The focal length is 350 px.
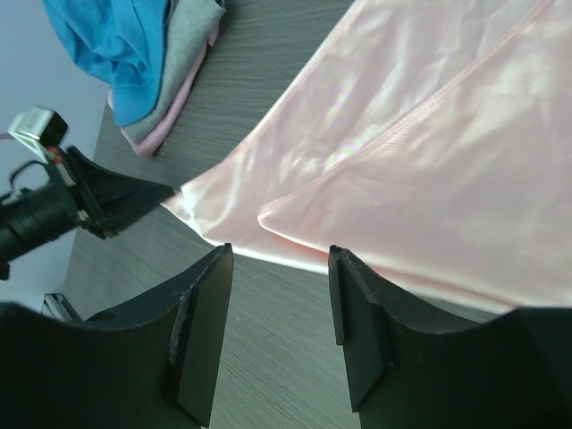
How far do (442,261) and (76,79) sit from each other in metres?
0.712

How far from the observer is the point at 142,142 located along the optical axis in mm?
486

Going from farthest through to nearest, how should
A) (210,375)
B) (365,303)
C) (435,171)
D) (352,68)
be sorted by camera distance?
(352,68)
(435,171)
(210,375)
(365,303)

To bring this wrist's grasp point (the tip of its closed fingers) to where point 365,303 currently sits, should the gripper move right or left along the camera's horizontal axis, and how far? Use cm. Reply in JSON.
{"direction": "right", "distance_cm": 2.3}

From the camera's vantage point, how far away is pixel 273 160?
351mm

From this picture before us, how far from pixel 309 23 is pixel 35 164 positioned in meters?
0.586

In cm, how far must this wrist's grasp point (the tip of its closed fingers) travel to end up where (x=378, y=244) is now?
14.2

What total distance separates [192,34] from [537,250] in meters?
0.395

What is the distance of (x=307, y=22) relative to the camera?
34.4cm

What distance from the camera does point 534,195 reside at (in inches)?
8.22

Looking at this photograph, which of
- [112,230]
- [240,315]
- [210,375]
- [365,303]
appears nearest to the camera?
[365,303]

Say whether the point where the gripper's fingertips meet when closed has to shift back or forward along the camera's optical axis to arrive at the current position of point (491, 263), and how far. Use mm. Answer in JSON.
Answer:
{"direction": "forward", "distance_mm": 71}

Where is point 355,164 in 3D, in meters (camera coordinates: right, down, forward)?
(0.056, -0.041, 0.290)

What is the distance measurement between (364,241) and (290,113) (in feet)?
0.489

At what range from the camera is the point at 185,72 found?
433 millimetres

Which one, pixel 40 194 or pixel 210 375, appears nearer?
pixel 210 375

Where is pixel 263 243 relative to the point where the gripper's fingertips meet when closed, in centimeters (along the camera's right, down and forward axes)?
(-2.1, 1.1, 19.8)

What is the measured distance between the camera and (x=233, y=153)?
0.390 meters

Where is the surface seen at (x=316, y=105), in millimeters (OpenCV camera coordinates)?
(27, -100, 324)

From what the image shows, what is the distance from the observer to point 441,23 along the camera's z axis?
25.7 cm

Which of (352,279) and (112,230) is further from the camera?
(112,230)

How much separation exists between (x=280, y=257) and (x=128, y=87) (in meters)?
0.337

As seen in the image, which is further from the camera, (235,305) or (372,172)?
(235,305)

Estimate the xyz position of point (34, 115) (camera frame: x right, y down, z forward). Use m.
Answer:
(-0.281, -0.109, 0.385)

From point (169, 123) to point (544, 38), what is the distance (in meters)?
0.411

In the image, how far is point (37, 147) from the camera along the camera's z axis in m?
0.381

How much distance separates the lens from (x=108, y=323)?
66 millimetres
